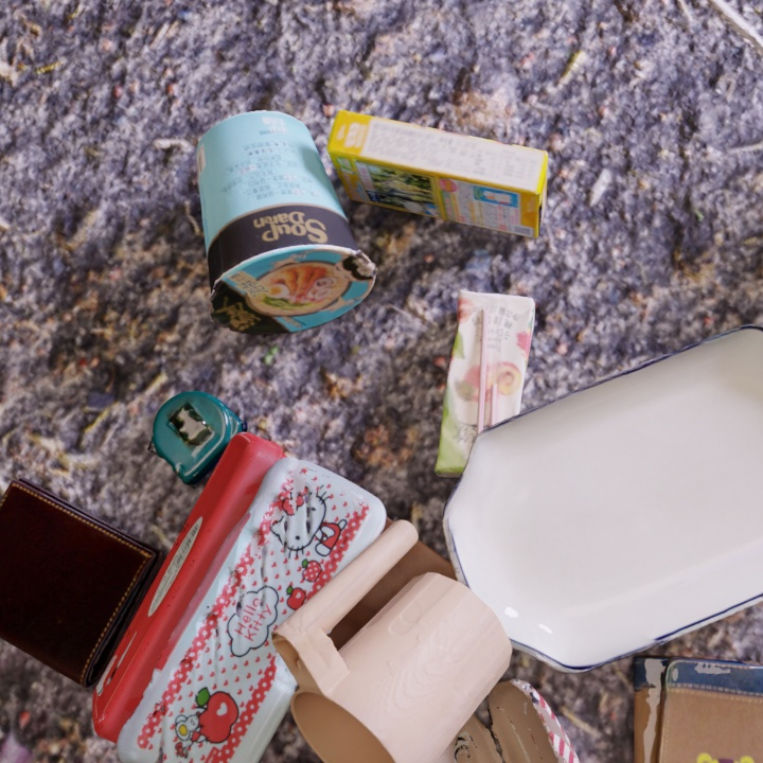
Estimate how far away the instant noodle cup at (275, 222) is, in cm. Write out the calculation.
Edge pixels: (276, 111), (276, 334)
True size ≈ 14.8 cm
Apparent size = 334 - 111 = 223 px
Focal length ≈ 970 px
Depth = focal length × true size / apparent size = 970 × 14.8 / 223 = 64.4 cm
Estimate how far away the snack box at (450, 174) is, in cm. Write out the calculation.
Edge pixels: (327, 149), (546, 195)
True size ≈ 14.9 cm
Apparent size = √((546 - 327)² + (195 - 149)²) = 224 px
Depth = focal length × true size / apparent size = 970 × 14.9 / 224 = 64.5 cm
